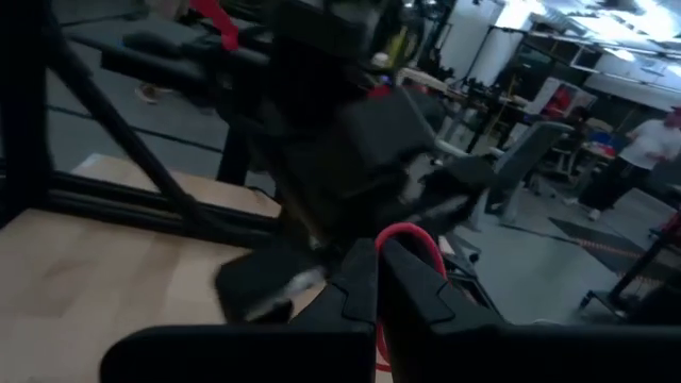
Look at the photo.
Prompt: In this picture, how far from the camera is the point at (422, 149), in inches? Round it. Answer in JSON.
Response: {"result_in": 7}

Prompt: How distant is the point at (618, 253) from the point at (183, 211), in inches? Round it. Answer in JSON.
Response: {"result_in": 185}

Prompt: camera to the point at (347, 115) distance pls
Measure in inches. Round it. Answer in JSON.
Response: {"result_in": 7}

